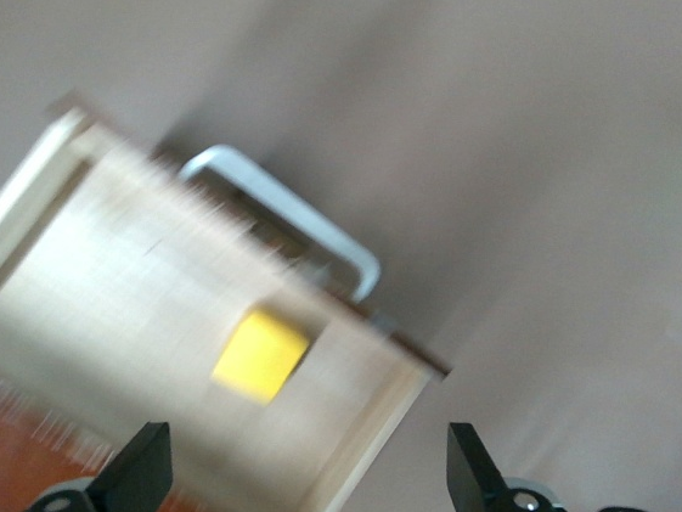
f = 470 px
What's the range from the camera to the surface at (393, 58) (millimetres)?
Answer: 498
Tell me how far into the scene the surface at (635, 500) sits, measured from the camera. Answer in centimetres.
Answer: 60.8
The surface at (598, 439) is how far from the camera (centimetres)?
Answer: 59.0
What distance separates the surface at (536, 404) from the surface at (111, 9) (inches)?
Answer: 25.0
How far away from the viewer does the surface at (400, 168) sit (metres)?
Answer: 0.513
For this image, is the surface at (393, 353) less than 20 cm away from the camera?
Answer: no
